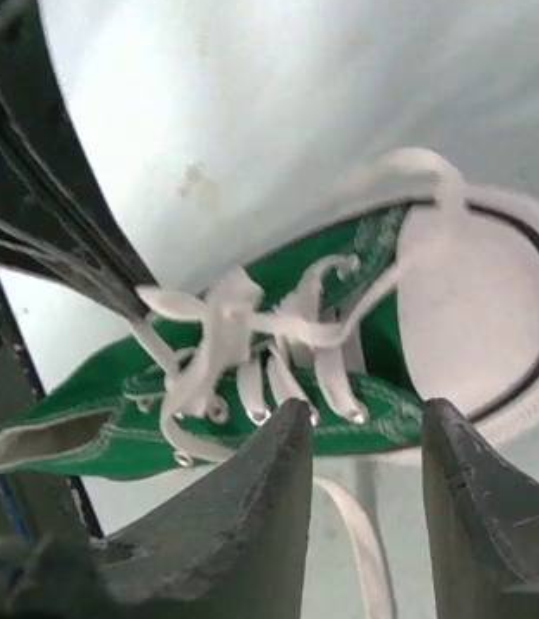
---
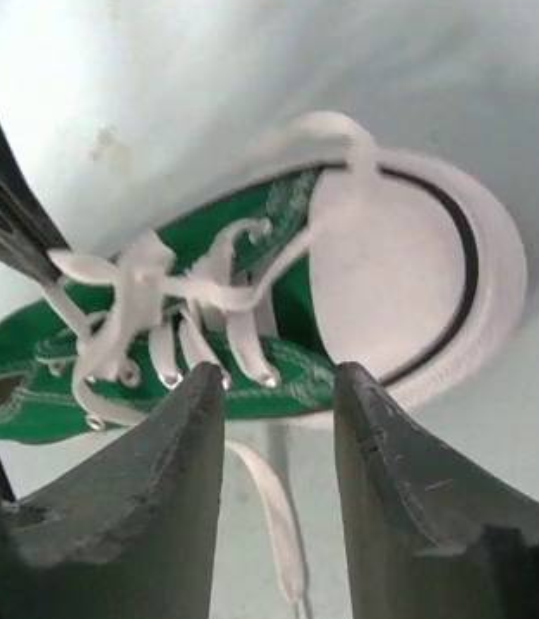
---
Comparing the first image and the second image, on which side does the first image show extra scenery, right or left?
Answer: left
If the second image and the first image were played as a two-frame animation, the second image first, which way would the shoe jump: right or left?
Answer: right
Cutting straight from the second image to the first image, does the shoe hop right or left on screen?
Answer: right
